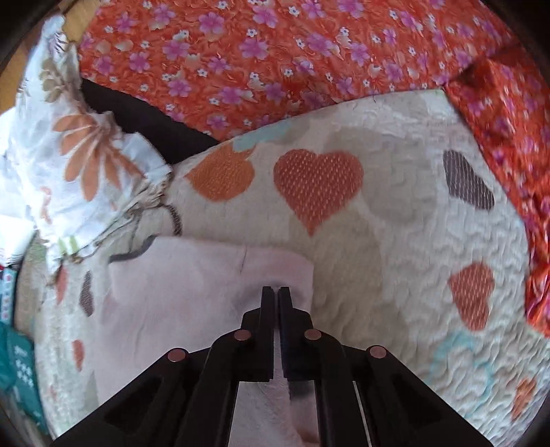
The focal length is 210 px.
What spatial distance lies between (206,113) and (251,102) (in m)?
0.068

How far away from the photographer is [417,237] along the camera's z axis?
144 millimetres

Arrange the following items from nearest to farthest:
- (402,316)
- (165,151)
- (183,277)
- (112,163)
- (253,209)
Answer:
(402,316)
(183,277)
(253,209)
(112,163)
(165,151)

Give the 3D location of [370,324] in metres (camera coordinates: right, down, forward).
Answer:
(0.072, 0.065, 0.134)

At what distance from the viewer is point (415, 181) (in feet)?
0.528

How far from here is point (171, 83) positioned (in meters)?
0.205

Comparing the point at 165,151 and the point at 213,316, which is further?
the point at 165,151

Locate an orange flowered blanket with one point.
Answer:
(275, 58)

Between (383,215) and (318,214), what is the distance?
0.185 feet

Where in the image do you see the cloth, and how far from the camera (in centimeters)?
[193, 292], 15.8 centimeters

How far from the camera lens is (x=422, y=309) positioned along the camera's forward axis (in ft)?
0.411

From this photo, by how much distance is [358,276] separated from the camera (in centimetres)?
14.8

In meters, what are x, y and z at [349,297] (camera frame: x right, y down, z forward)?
(0.057, 0.045, 0.145)

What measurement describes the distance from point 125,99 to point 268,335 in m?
0.340

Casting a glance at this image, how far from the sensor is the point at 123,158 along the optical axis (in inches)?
9.16

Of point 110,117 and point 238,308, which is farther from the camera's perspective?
point 110,117

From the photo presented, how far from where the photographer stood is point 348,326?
138 millimetres

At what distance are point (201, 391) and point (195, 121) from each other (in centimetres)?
32.7

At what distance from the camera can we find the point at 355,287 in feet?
0.479
